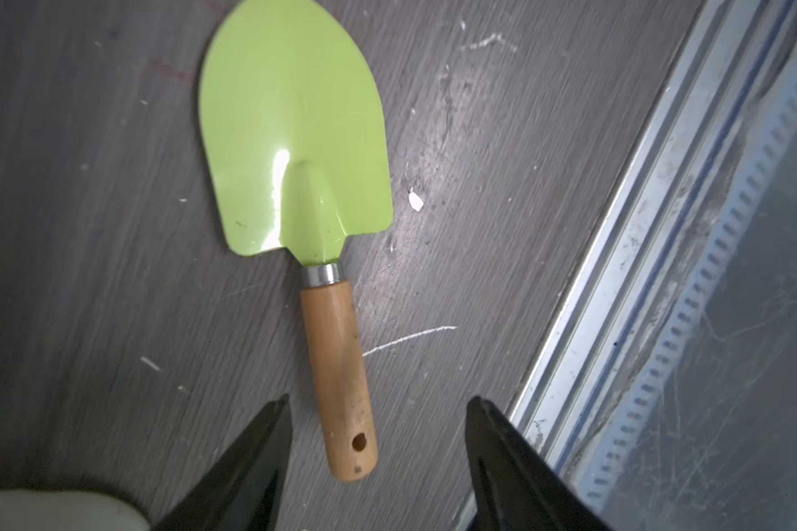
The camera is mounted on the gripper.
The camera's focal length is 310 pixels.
Sideways adjustment for the green shovel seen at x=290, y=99?
=> From here, 3.2 centimeters left.
how far forward along the tool axis is the green shovel relative to the finger tips
=> 6.8 centimeters more.
What tool-frame translation puts the tip on the wooden handle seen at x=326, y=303?
=> 1.9 centimeters left, 1.1 centimeters up and 4.0 centimeters forward, gripper frame.
Should the gripper go up or down in the onboard camera view so it's aimed squarely at the green shovel?
=> Up from the camera's view.
